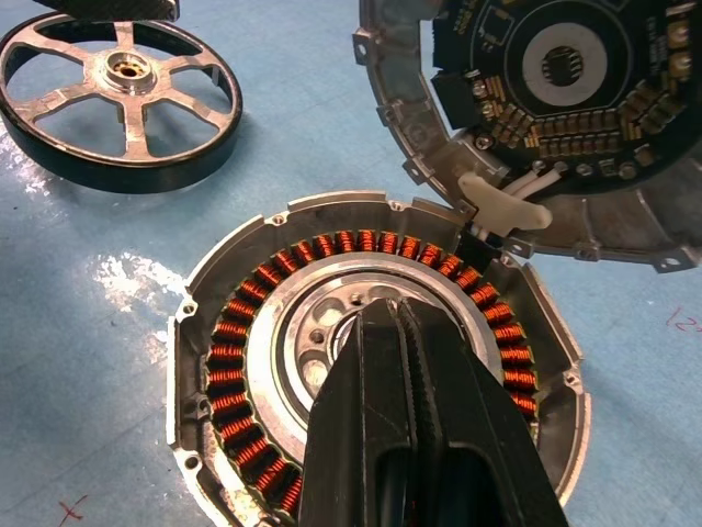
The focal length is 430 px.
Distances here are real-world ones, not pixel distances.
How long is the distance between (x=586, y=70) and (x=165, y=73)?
153 millimetres

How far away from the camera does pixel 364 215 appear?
13.2cm

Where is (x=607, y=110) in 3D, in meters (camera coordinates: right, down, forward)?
(0.053, -0.031, 0.087)

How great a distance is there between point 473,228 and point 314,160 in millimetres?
90

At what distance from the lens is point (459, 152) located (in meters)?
0.11

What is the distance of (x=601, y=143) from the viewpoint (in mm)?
90

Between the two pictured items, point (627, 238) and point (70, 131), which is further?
point (70, 131)

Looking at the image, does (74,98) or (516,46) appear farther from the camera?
(74,98)

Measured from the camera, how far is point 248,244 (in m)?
0.12

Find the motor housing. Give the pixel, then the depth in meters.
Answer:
[236, 362], 0.107 meters

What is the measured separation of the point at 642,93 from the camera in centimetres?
8.1

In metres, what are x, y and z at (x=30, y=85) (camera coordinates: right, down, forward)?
(-0.145, -0.083, 0.196)

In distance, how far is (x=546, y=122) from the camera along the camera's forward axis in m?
0.10

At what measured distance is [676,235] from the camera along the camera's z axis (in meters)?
0.09

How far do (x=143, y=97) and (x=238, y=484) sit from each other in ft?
0.46

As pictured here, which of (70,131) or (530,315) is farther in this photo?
(70,131)

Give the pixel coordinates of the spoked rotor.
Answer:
[121, 100]

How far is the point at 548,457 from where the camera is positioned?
0.332ft

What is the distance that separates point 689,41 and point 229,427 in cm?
11.6
